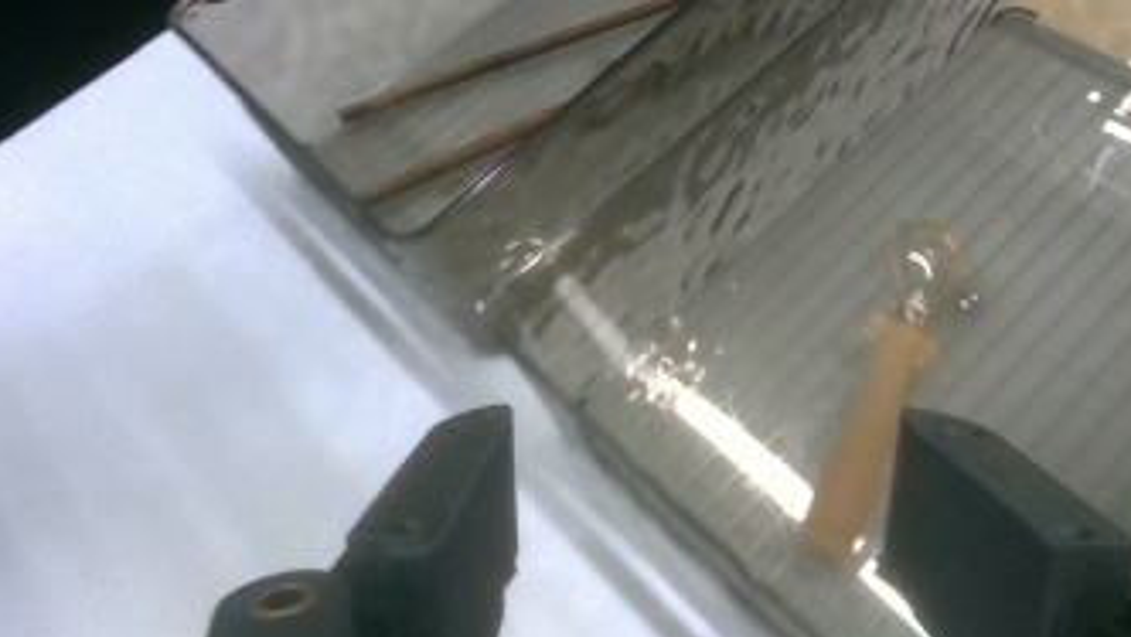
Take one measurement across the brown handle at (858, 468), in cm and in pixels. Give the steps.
Physical size ≈ 8.3 cm
Endpoints: (828, 556), (908, 324)
Size in the image = √((908 - 828)² + (556 - 324)²) = 245 px
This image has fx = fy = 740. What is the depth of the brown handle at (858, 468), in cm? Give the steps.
Depth = focal length × physical size / size in the image = 740 × 8.3 / 245 = 25.1 cm
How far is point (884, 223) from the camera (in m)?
0.272
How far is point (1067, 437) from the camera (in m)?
0.229
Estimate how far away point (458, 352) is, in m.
0.280
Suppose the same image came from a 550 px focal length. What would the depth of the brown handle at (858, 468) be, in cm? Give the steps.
Depth = focal length × physical size / size in the image = 550 × 8.3 / 245 = 18.6 cm
